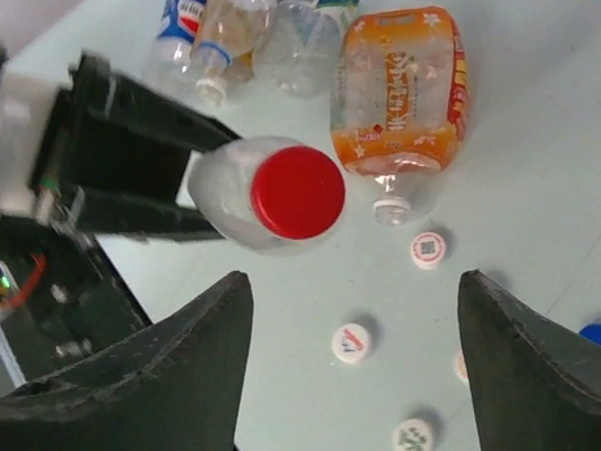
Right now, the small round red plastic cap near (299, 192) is 2 inches from the gripper tips.
